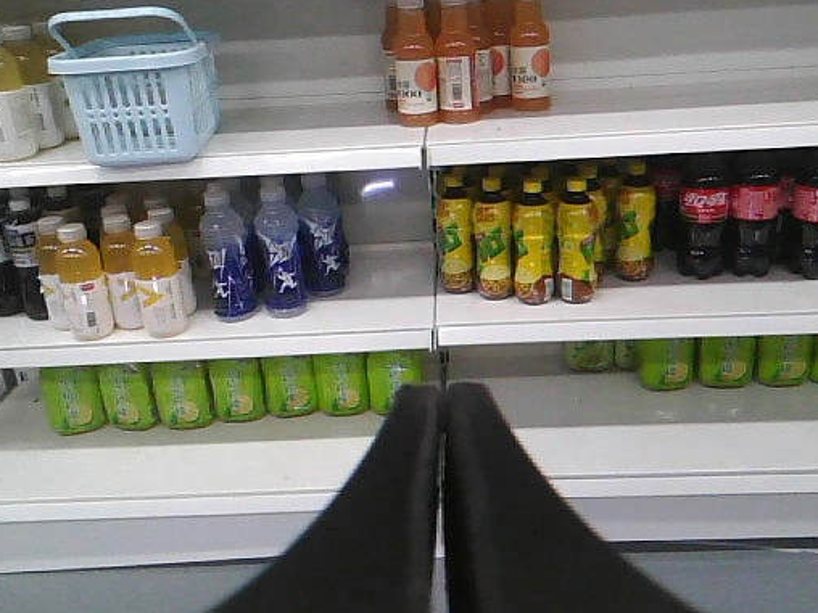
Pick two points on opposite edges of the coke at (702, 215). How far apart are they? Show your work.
Actual span ≈ 7.5 cm
Endpoints: (680, 215), (727, 217)
Apparent span = √((727 − 680)² + (217 − 215)²) = 47 px
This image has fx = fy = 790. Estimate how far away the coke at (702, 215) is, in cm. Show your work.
Distance = focal length × actual span ÷ apparent span = 790 × 7.5 ÷ 47 = 126.1 cm
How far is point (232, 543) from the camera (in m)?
1.366
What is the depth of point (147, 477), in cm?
136.4
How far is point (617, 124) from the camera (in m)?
1.185
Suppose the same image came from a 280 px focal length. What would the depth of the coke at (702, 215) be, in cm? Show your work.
Distance = focal length × actual span ÷ apparent span = 280 × 7.5 ÷ 47 = 44.7 cm
